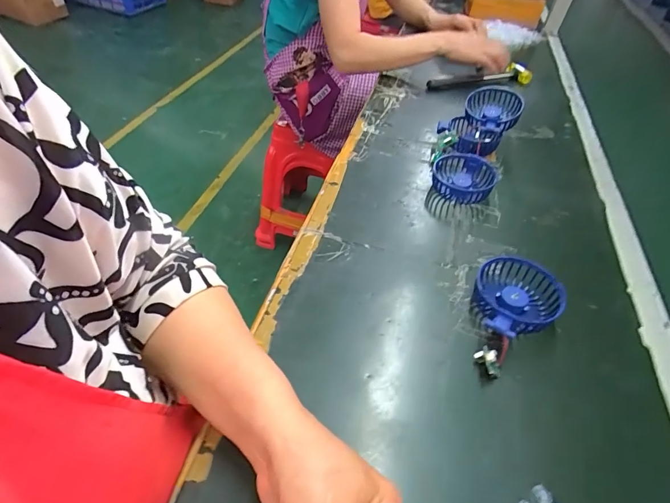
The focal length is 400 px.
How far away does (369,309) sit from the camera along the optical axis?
43.3 cm

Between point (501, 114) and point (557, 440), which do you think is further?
point (501, 114)

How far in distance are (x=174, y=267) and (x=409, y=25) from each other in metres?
1.049

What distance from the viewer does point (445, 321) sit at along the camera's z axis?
1.406ft

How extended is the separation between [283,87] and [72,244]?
85.8 centimetres

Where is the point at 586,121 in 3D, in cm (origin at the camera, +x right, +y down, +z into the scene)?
(47.6, -24.5, 75.4)

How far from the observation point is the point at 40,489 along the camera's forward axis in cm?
19.5

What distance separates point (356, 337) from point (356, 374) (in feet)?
0.133

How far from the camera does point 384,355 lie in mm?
396

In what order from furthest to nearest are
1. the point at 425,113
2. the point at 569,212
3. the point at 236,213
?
the point at 236,213
the point at 425,113
the point at 569,212

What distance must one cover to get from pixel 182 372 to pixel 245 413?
0.064 m

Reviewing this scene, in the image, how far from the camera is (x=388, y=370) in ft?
1.261

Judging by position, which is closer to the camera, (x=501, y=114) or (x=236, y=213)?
(x=501, y=114)

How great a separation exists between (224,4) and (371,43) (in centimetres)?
215.2

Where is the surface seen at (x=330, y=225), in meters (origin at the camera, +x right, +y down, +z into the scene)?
(-0.006, -0.034, 0.524)

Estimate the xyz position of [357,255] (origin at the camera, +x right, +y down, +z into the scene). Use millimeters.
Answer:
(28, 5, 492)

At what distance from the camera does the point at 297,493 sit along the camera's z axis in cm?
23.2

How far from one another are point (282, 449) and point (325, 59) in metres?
0.891

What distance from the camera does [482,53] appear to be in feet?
2.714

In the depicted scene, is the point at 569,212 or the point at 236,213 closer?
the point at 569,212

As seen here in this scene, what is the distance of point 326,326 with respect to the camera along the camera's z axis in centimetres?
41.6

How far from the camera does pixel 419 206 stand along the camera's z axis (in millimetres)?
561

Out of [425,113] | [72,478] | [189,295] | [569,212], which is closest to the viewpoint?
[72,478]
